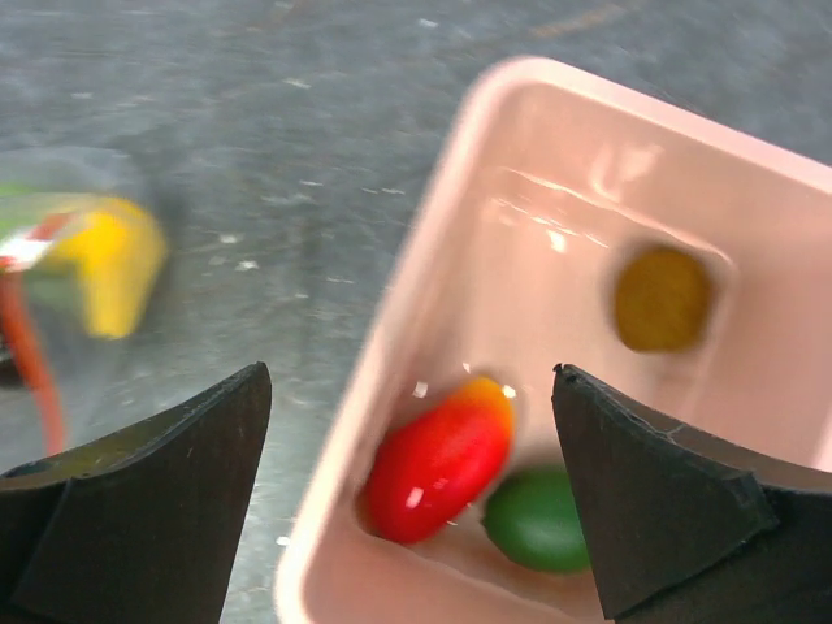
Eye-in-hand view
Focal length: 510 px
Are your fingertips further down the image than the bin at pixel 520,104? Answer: Yes.
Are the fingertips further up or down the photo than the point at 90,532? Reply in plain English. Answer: The fingertips are further up in the photo.
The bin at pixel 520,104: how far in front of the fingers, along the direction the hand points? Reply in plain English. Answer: 15.3 cm ahead.
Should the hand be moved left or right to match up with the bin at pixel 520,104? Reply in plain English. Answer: For the bin at pixel 520,104, it's right.
